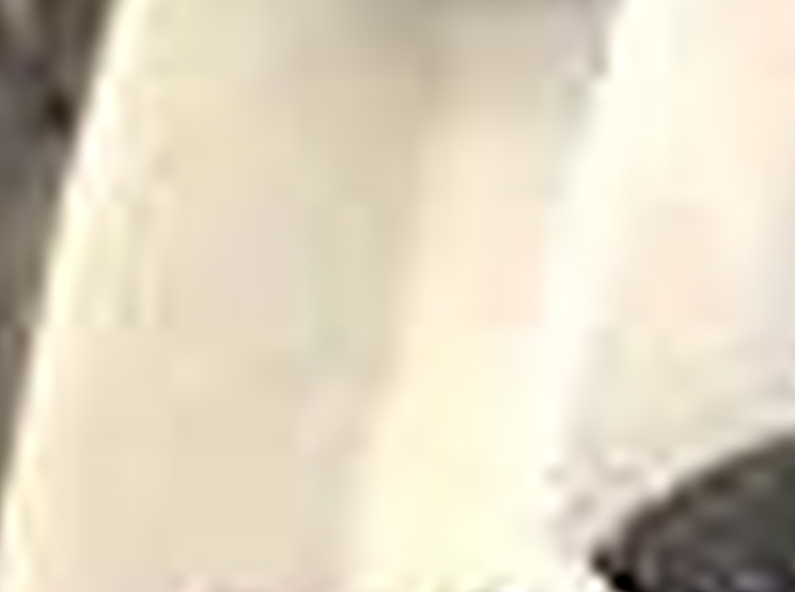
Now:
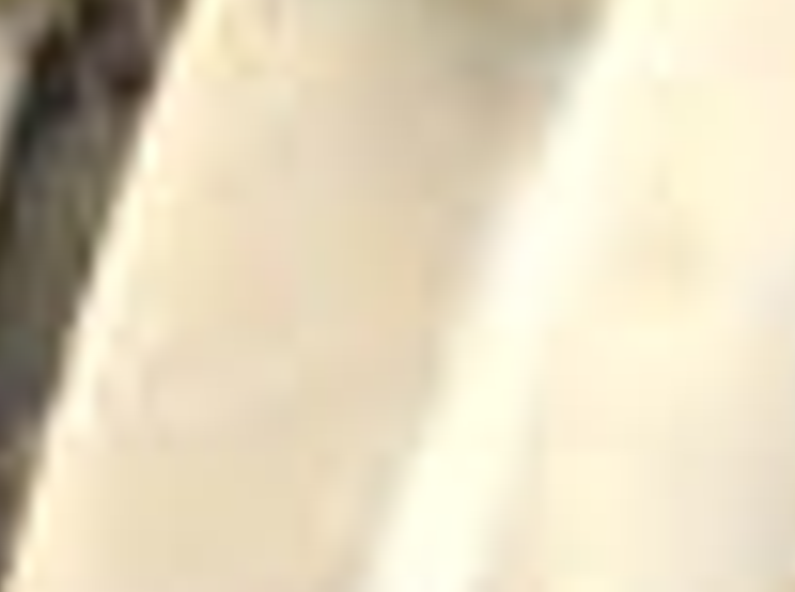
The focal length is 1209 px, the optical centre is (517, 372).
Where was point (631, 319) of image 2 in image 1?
[664, 241]
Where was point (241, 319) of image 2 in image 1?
[197, 311]
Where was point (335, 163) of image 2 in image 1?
[274, 145]
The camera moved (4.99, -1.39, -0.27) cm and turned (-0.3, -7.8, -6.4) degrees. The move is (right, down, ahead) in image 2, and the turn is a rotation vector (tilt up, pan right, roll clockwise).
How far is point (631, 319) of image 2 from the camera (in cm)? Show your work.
Same point in image 1: (664, 241)
Lens distortion: small
Corrected for the turn = (664, 241) rotated by (0.3, 7.8, 6.4) degrees = (849, 258)
Disparity in x = 849 - 631 = 218 px
Pixels from centre = 849 - 517 = 332 px
Depth = (focal length × move right - pixels from centre × move ahead) / disparity = (1209 × 4.99 - 332 × (-0.27)) / 218 = (6032.91 - (-89.64)) / 218 = 6122.55 / 218 = 28.1 cm
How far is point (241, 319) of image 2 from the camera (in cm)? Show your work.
Same point in image 1: (197, 311)
Lens distortion: small
Corrected for the turn = (197, 311) rotated by (0.3, 7.8, 6.4) degrees = (376, 281)
Disparity in x = 376 - 241 = 135 px
Pixels from centre = 376 - 517 = -141 px
Depth = (focal length × move right - pixels from centre × move ahead) / disparity = (1209 × 4.99 - (-141) × (-0.27)) / 135 = (6032.91 - 38.07) / 135 = 5994.84 / 135 = 44.4 cm
